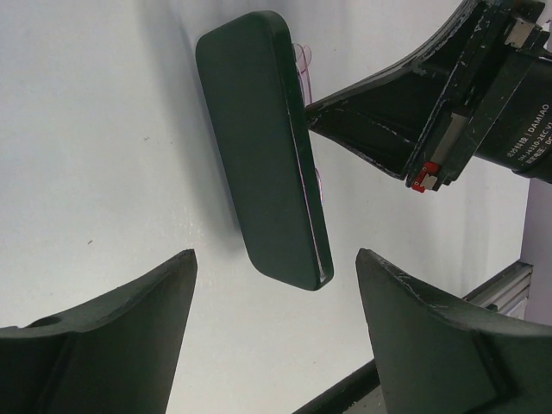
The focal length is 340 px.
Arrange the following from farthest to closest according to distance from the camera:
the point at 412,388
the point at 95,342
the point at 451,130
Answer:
1. the point at 451,130
2. the point at 412,388
3. the point at 95,342

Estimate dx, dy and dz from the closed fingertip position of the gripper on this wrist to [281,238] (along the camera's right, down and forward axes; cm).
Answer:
(0.4, 0.0, 6.3)

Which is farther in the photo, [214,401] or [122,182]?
[214,401]

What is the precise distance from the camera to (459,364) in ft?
0.214

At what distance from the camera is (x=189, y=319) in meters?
0.248

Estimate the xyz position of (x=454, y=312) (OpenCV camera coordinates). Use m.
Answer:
(0.040, 0.024, 0.077)

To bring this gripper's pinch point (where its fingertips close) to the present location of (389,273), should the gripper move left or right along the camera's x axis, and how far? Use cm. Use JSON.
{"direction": "right", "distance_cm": 3.8}

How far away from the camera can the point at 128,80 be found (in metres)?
0.199

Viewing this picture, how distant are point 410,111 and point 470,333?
0.156m

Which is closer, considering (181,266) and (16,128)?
(181,266)

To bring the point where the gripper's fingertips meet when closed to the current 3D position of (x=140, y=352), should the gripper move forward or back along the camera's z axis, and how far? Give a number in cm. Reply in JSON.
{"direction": "back", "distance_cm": 6.0}

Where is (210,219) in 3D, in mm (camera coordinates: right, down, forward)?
(-50, 7, 246)

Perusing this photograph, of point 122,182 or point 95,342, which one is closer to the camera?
point 95,342

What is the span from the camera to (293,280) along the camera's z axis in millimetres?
221

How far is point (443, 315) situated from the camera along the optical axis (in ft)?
0.249

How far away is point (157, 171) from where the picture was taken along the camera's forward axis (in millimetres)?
218

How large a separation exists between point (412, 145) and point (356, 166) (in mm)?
141

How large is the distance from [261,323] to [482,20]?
254 mm

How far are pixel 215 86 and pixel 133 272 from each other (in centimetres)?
12.9

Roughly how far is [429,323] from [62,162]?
196 millimetres

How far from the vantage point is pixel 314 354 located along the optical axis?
34.2cm

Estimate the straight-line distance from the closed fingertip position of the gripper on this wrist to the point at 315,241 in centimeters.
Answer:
5.2

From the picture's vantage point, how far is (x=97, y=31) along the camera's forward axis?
186mm

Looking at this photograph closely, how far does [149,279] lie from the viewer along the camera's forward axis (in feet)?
0.344

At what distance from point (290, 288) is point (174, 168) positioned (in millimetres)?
151

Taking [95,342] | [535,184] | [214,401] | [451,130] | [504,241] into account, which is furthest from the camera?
[535,184]

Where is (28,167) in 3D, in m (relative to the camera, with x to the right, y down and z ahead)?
(-0.132, -0.022, 0.176)
